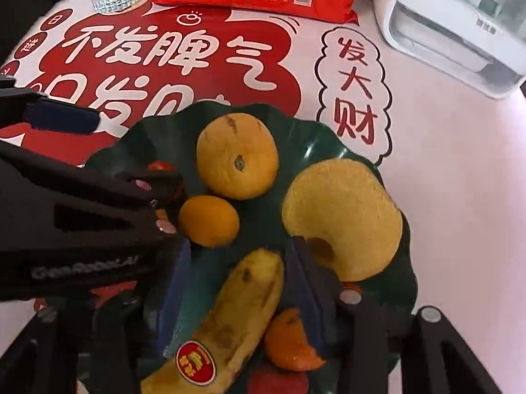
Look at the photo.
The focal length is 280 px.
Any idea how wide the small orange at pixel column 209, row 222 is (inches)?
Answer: 1.4 inches
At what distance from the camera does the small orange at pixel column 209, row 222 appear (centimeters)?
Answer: 15.7 centimeters
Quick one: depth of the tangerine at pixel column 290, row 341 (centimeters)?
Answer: 11.9 centimeters
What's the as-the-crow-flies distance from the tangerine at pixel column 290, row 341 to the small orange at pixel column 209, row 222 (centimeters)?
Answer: 7.9 centimeters
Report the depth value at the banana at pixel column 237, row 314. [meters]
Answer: 0.126 meters
